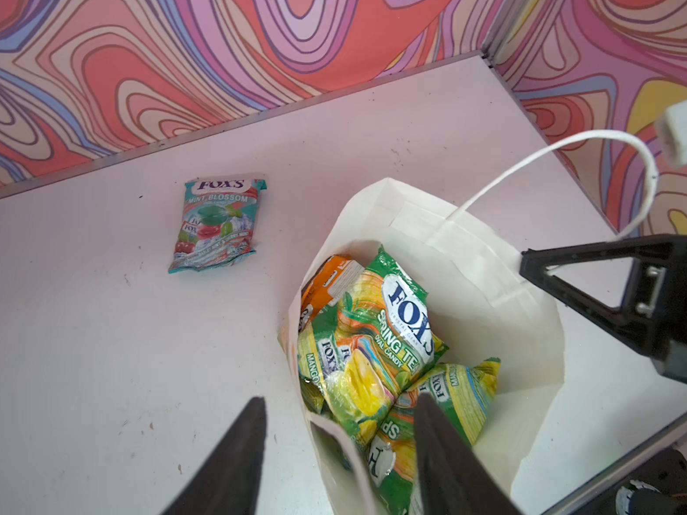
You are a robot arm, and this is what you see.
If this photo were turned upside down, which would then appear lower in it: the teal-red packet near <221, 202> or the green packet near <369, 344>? the teal-red packet
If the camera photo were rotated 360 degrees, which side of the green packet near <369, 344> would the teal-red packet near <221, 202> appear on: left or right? left
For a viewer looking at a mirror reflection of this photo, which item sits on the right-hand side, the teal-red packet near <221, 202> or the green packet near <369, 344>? the teal-red packet
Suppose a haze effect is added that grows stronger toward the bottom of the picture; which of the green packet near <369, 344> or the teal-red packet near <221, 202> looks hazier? the green packet
